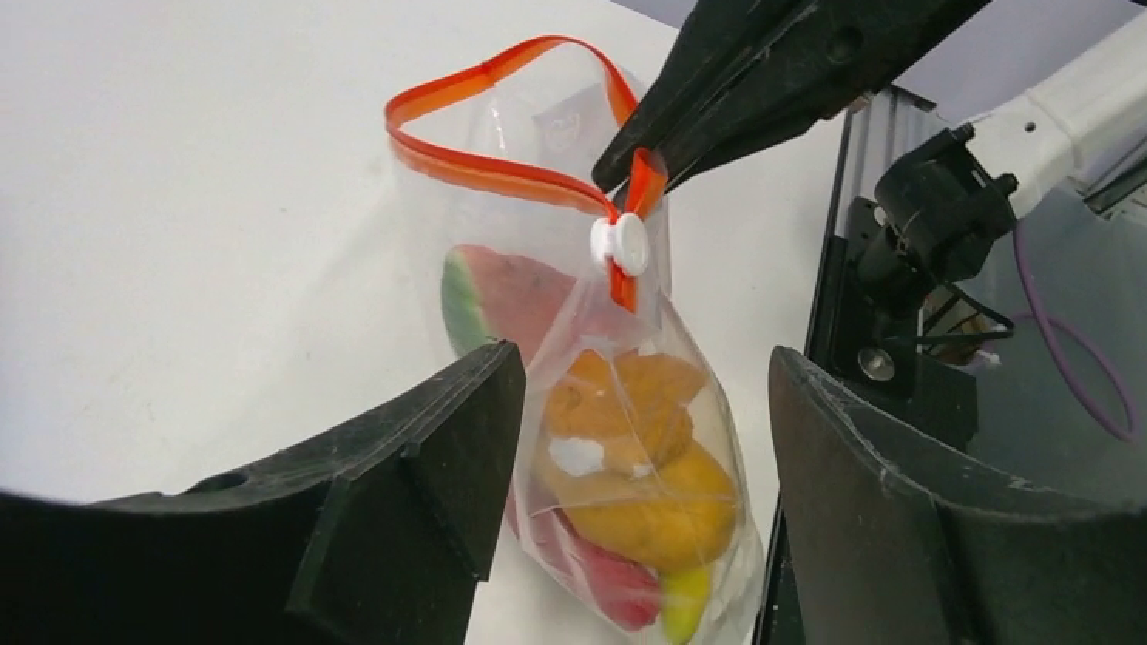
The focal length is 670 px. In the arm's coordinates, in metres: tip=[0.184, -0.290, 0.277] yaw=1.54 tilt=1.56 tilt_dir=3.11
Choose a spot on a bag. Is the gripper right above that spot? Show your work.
Bag: pixel (579, 312)
Going straight down, the gripper lands at: (525, 614)
Error right in the image ≈ -0.014 m (measured in the arm's xy plane; from this camera angle, the point appears right of the landing spot)
Error up in the image ≈ 0.024 m
Image right, in the arm's axes = (cos(yaw), sin(yaw)) = (cos(1.54), sin(1.54)) = (0.031, 1.000)
Image up, in the arm's axes = (-sin(yaw), cos(yaw)) = (-1.000, 0.031)
Move = error right · image right + error up · image up = -0.014 · (0.031, 1.000) + 0.024 · (-1.000, 0.031) = (-0.024, -0.013) m
Target = tip + move = (0.184, -0.290) + (-0.024, -0.013) = (0.160, -0.303) m
Distance to move = √((-0.024)² + (-0.013)²) = 0.027 m
Lined up (within 0.02 m)? 0.027 ≥ 0.02, so no
